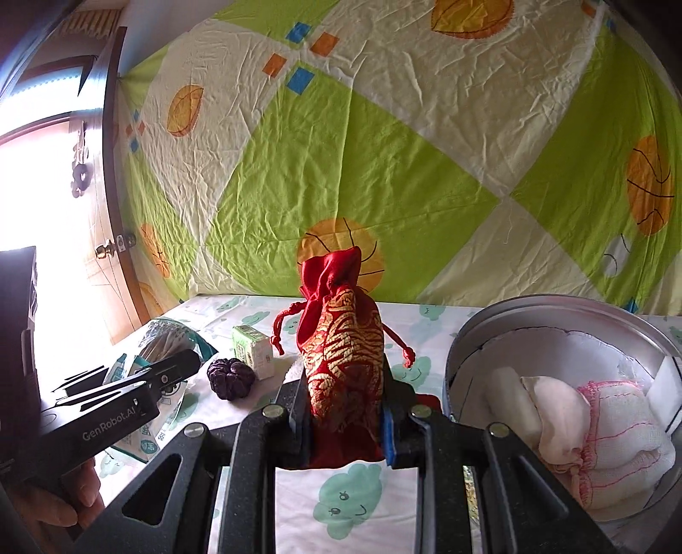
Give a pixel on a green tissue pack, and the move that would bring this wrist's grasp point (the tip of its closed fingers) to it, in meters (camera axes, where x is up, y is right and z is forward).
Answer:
(254,350), offset (-0.026, -0.101, 0.145)

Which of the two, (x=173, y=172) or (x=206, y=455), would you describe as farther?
(x=173, y=172)

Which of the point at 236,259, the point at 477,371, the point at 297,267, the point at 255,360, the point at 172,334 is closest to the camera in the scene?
the point at 172,334

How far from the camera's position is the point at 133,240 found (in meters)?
0.660

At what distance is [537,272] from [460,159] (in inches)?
8.00

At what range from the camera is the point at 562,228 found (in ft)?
0.890

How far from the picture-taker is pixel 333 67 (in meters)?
0.268

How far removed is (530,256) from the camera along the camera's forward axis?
0.311 m

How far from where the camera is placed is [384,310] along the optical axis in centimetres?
41.3

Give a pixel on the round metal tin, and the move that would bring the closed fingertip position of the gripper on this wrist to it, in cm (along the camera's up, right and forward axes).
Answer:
(469, 337), offset (-0.6, 12.2, 10.5)

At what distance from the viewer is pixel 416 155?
0.957 feet

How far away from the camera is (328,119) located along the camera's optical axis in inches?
12.11

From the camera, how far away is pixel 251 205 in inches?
16.38

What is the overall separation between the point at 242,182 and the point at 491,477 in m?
0.480

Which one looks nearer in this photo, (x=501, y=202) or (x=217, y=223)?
(x=501, y=202)

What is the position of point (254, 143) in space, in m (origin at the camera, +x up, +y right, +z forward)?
(0.246, -0.147, 0.362)

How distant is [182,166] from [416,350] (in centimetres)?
57.2

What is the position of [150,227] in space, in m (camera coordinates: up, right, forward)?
(0.183, -0.537, 0.564)

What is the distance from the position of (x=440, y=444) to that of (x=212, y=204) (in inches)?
20.72

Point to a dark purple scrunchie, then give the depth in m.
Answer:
[230, 377], 0.258 m
